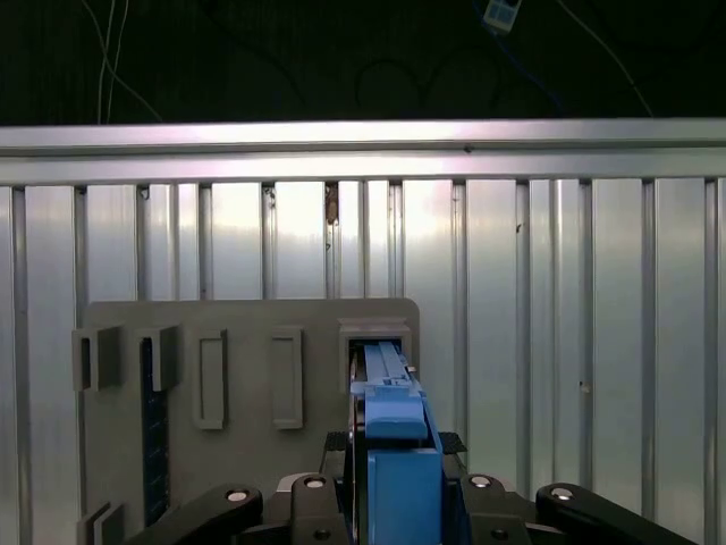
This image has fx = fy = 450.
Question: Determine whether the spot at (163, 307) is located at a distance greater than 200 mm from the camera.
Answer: Yes.

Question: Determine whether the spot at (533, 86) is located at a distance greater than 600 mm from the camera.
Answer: Yes.

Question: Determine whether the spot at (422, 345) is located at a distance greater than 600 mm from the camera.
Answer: No.

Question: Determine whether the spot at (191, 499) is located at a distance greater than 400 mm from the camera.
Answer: No.

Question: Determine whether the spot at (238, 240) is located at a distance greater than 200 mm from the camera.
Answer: Yes.

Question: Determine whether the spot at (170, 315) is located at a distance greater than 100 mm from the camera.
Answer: Yes.

